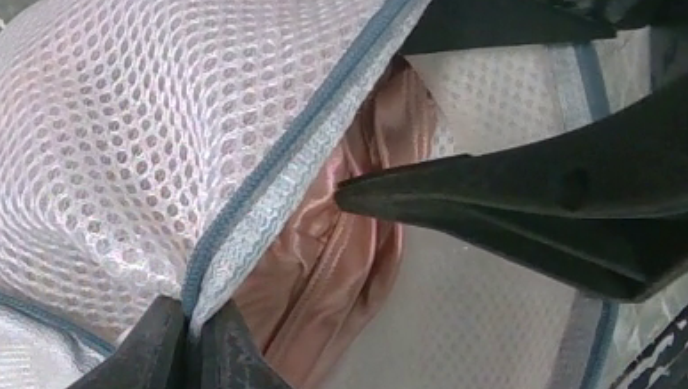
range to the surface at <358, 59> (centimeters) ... 14.9
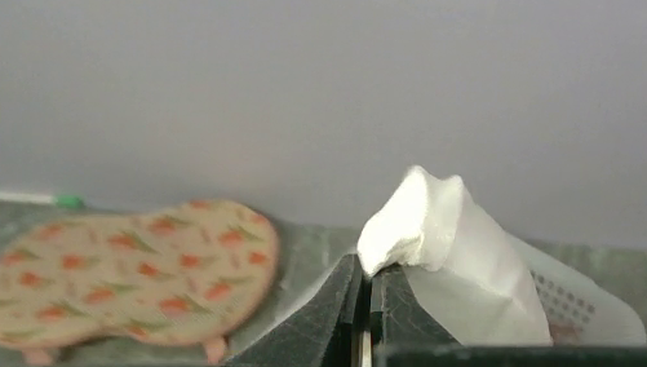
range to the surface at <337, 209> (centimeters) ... 69.6
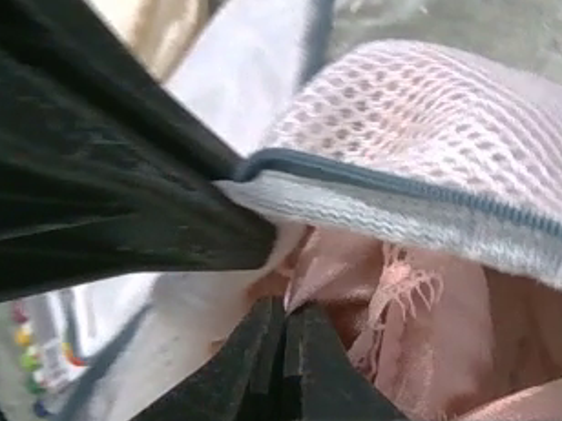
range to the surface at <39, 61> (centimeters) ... 12.4
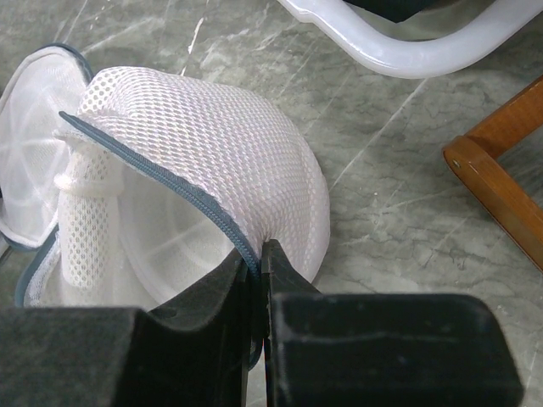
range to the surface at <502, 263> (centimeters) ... 21.2
